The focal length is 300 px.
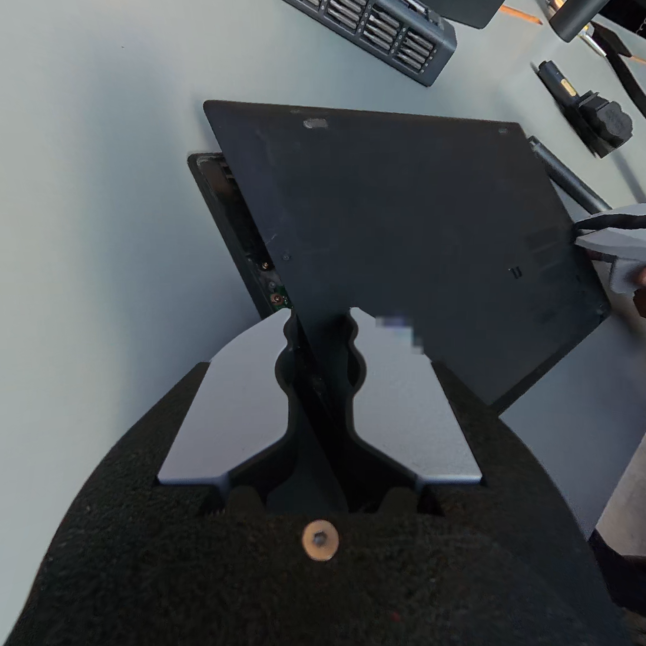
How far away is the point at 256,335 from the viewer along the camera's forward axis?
10.6cm

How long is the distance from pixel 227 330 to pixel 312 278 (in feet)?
0.17

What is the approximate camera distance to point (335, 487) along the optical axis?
14.3cm

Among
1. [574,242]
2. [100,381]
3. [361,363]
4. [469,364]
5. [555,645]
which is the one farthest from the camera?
[574,242]

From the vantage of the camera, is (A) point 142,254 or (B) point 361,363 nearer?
(B) point 361,363

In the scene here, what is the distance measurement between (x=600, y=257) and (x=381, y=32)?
0.31 meters

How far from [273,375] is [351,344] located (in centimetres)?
2.9

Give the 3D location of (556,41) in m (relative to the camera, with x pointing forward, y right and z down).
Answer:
(0.606, 0.454, -0.545)

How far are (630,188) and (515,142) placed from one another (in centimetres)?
36.1

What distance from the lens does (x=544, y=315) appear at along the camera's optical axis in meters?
0.24

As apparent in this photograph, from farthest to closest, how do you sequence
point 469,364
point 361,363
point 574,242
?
1. point 574,242
2. point 469,364
3. point 361,363

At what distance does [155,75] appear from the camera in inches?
7.44

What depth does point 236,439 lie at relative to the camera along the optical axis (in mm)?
69

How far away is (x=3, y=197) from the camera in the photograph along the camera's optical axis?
5.20 inches

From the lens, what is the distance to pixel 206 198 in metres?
0.17

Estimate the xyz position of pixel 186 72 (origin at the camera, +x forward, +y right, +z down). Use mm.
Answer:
(200, -87, -159)

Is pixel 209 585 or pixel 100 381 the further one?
pixel 100 381

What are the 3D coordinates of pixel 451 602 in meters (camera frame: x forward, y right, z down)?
(0.040, 0.018, 0.040)

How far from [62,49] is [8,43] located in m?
0.02

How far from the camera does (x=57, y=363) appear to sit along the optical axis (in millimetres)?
118

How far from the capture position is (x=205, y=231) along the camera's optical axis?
0.17 meters

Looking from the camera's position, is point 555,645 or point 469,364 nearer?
point 555,645

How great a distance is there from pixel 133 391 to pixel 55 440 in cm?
2.9
